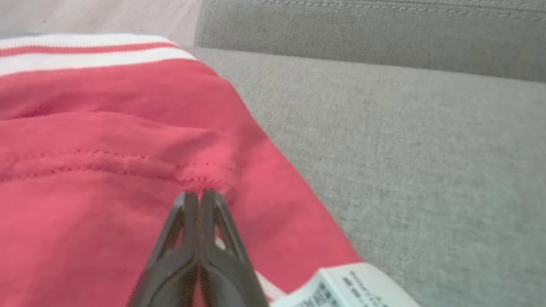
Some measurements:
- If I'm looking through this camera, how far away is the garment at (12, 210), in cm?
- Its depth is about 8.6 centimeters.
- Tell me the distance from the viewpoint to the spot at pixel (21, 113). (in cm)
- Roughly 10.2 centimeters from the viewpoint.
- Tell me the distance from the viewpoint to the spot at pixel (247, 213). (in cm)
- That's 11.0 centimeters.
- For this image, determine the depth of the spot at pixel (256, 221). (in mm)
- Estimated at 110 millimeters.
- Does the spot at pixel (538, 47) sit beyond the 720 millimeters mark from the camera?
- no
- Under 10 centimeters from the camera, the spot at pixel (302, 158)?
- no
